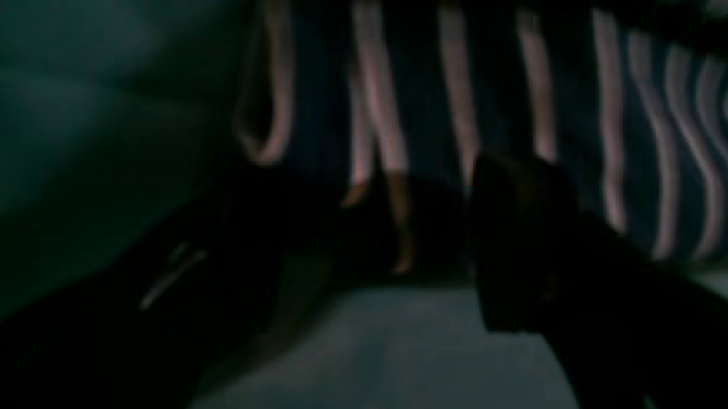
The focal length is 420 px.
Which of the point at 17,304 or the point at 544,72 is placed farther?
the point at 544,72

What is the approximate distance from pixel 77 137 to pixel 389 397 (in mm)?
108

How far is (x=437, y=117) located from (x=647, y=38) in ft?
0.344

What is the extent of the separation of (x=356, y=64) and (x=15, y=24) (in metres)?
0.075

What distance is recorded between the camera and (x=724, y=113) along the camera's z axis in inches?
6.97

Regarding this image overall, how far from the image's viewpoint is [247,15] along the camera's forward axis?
11.3 centimetres

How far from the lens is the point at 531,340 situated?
5.77 inches

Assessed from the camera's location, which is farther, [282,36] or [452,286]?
[452,286]

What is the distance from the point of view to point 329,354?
120 mm

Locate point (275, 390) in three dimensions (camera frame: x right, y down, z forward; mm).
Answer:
(-24, 51, 114)

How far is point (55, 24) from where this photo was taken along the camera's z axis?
0.099 metres

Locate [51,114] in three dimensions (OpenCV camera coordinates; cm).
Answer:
(-6.9, -2.0, 9.8)

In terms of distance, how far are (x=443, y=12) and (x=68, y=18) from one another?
0.308 ft

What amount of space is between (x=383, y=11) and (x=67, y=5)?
0.075 m

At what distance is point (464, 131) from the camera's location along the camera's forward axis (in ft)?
0.402

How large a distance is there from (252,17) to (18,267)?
0.080 m

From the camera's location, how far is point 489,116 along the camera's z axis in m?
0.126

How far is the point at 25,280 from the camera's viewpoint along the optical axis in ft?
0.313

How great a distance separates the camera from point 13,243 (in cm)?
9.5

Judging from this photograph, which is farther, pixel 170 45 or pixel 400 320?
pixel 400 320

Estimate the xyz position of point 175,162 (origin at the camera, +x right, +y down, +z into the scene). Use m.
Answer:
(-0.046, -0.010, 0.107)
